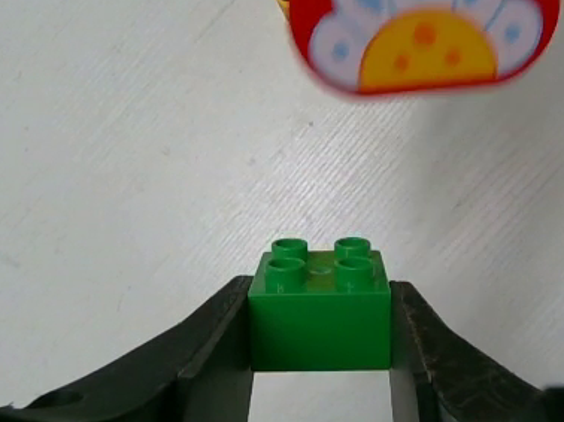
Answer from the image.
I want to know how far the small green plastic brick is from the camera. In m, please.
0.128
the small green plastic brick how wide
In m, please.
0.031
